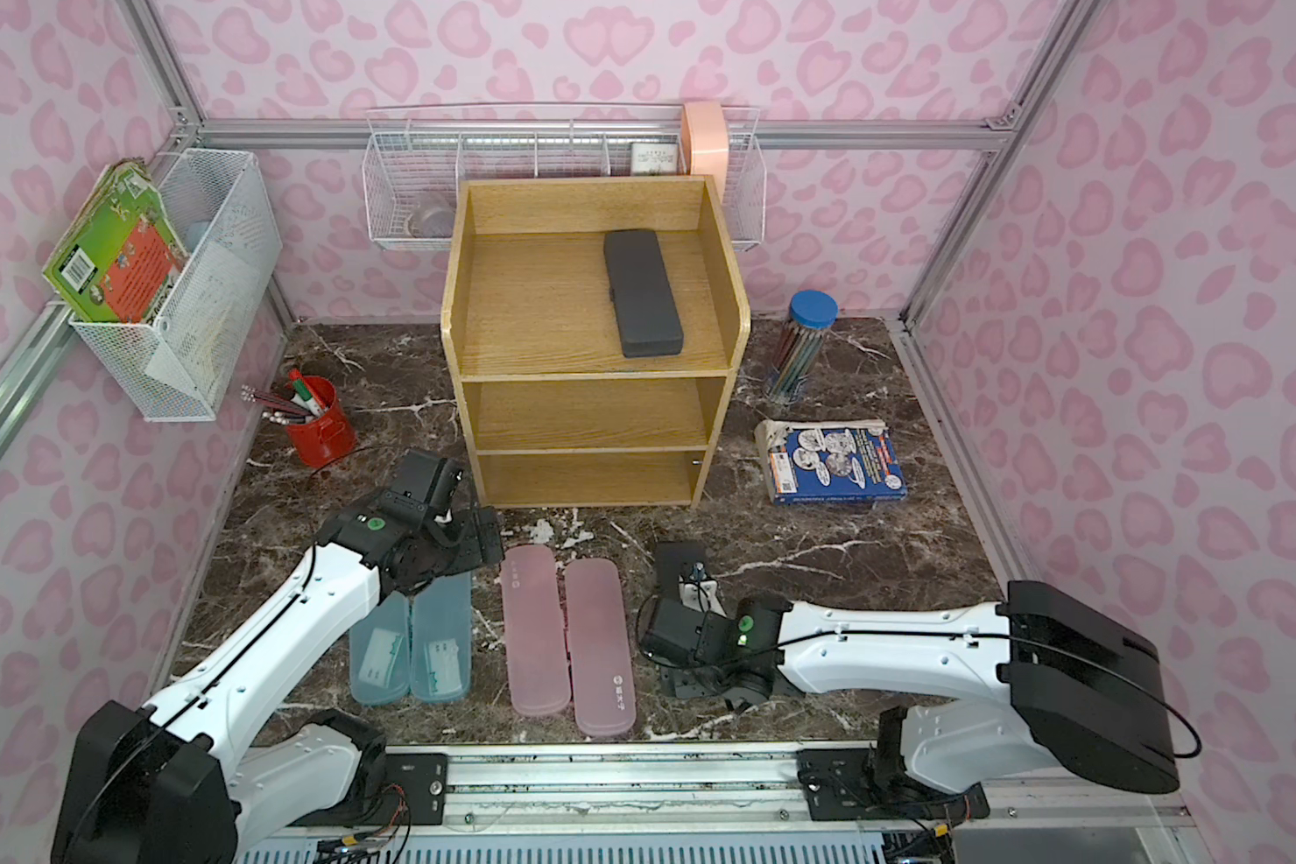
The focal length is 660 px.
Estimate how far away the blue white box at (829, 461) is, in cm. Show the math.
Actual span ~ 21.6 cm
Edges: (758, 461), (900, 461)
Span in pixels = 900 - 758 = 142 px
Depth = focal length * actual span / span in pixels = 660 * 21.6 / 142 = 100.4 cm
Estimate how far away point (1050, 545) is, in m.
0.943
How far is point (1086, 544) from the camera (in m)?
0.878
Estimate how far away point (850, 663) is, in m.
0.525
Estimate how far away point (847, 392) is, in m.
1.123
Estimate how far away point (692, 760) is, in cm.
78.2
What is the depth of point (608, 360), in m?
0.746
